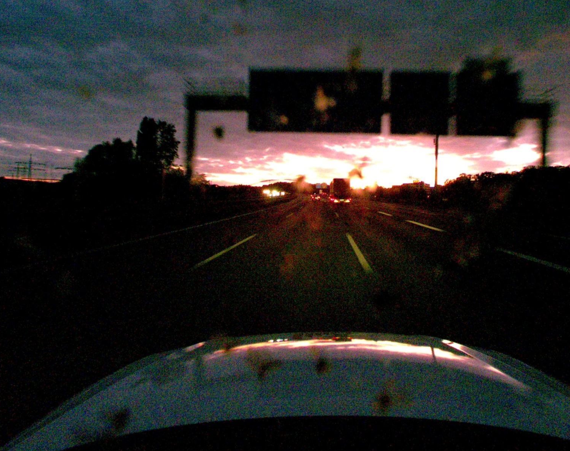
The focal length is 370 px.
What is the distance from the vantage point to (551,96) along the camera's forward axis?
72.1ft

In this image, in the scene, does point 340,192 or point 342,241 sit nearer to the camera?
point 342,241

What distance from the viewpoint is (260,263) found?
848cm

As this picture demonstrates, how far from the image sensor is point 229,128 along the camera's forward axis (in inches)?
965

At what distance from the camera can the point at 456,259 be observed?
830 centimetres

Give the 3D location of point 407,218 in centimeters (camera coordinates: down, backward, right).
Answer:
(-38, -2209, 751)

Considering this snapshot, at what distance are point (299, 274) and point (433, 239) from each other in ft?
21.6

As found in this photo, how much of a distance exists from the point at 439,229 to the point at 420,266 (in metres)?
8.53

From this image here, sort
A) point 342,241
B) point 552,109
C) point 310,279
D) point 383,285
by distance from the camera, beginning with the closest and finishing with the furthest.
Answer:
1. point 383,285
2. point 310,279
3. point 342,241
4. point 552,109

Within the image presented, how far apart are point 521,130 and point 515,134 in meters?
0.47

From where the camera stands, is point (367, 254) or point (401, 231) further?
point (401, 231)

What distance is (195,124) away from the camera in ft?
86.0

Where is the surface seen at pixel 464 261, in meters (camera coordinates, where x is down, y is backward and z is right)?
(0.80, -7.95, 3.98)

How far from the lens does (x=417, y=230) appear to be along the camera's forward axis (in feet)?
49.0

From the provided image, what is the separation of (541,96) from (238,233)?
2158 centimetres

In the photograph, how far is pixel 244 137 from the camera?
24.6 m

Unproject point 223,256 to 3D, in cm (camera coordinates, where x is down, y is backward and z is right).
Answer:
(77, -970, -157)

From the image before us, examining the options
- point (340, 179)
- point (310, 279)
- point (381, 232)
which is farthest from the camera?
point (340, 179)

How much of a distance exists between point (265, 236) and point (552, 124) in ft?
69.1

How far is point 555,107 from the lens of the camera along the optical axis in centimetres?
2202

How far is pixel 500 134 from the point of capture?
73.2ft

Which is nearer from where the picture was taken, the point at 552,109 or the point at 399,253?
the point at 399,253

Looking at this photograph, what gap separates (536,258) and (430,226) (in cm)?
866
